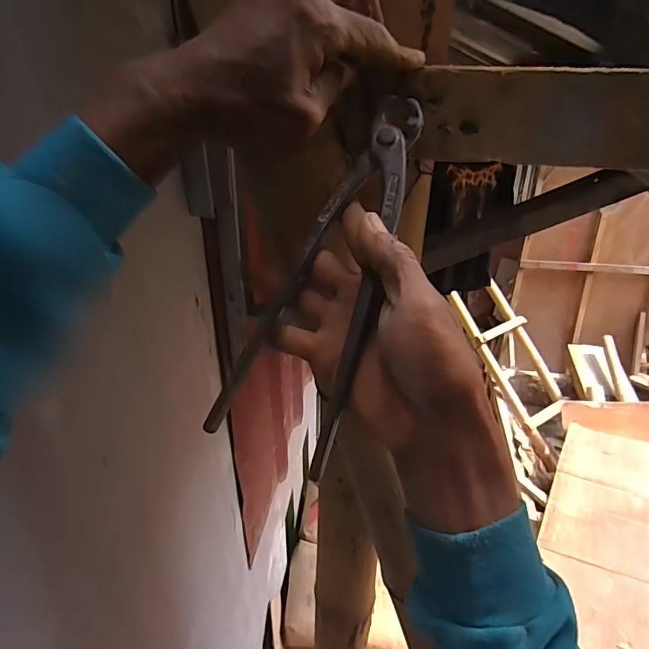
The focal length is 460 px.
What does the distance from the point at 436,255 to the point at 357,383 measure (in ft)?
1.831

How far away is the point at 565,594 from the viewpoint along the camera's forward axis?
22.2cm

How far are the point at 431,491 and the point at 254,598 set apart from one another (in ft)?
4.077

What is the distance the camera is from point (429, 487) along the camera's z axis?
224mm

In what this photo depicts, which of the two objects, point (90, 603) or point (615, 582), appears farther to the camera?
point (615, 582)

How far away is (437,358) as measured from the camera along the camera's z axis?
209 mm

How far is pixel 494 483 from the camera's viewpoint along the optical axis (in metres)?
0.220

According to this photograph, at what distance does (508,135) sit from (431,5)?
106mm

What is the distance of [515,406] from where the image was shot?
8.649ft

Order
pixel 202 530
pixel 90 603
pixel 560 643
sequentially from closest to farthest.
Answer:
pixel 560 643, pixel 90 603, pixel 202 530

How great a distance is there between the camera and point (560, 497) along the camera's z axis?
2092 millimetres

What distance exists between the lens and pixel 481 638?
0.673 ft

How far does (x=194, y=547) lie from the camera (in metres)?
0.813

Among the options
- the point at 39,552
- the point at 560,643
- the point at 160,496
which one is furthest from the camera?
the point at 160,496

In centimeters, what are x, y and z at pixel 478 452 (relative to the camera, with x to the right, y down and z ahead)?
(7.3, 6.1, 21.8)

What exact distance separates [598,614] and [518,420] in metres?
1.112

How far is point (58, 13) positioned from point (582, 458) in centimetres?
246.6

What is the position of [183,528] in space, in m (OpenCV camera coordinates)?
(-0.233, 0.337, 0.763)

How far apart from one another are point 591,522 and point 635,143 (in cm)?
215.8

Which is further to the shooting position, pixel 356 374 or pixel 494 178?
pixel 494 178

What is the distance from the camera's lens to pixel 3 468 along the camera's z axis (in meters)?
0.382

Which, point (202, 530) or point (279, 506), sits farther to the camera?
point (279, 506)

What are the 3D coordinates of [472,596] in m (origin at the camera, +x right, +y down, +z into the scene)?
(0.068, 0.125, 0.211)
